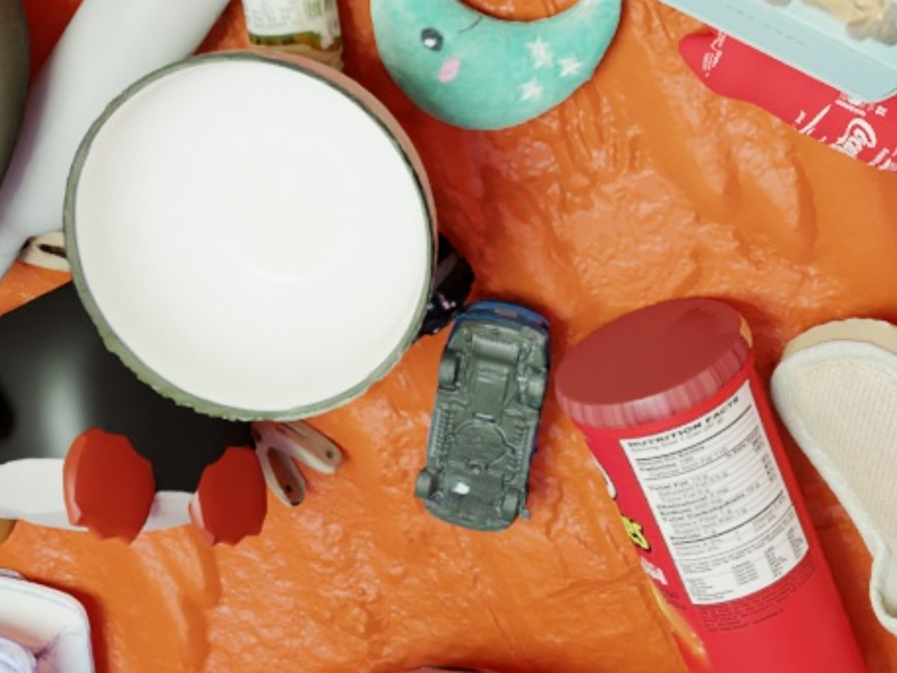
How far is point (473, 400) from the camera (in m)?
0.809
